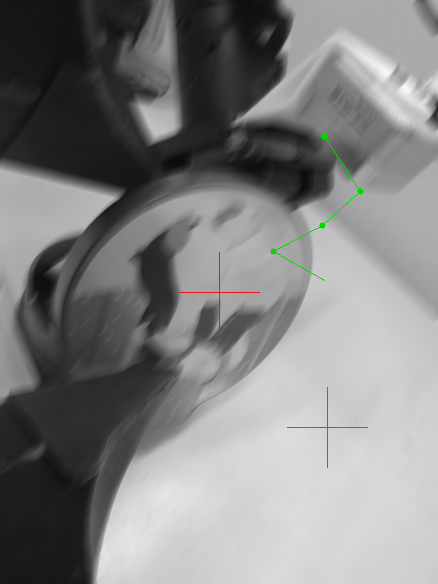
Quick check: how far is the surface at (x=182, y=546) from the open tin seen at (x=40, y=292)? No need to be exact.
~15 cm

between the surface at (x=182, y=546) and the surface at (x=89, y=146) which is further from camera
the surface at (x=182, y=546)

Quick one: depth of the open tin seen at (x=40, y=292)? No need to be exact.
~19 cm

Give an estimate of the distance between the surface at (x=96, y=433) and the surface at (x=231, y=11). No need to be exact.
~19 cm

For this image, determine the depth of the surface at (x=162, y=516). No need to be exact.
~18 cm

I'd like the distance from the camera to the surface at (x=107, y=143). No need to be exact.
~10 cm

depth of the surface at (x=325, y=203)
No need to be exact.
~61 cm

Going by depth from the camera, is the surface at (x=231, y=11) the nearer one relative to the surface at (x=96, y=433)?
no

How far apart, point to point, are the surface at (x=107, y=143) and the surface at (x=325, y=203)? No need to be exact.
~57 cm

